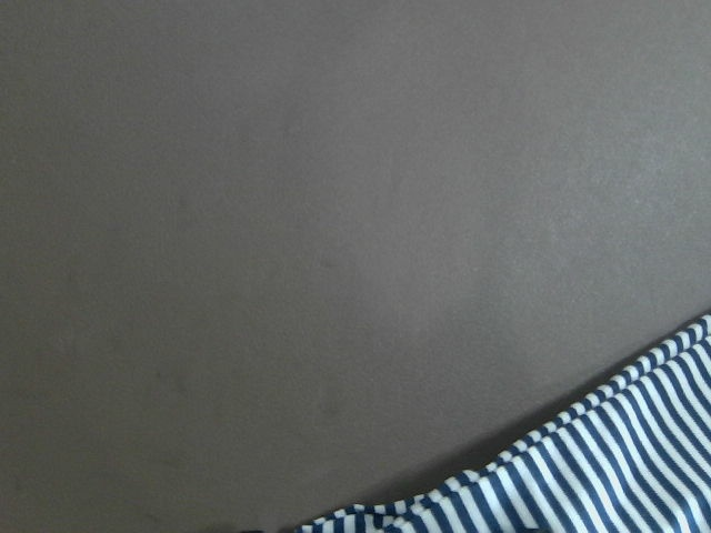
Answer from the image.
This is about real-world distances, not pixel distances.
How far are the point at 423,18 and the point at 202,98 from each other?
=> 3.2 in.
i need the depth for the point at 3,70
=> 6.0 in.
What's the spatial distance between the point at 119,514 and the point at 3,70?
=> 5.3 in.
What is the distance between the camera and the point at 289,164?
=> 6.5 in.
Give the depth of the point at 423,18 relative to the camera.
=> 7.1 in.
Need the closer of the point at 704,112 and the point at 47,247 to the camera.
=> The point at 47,247.
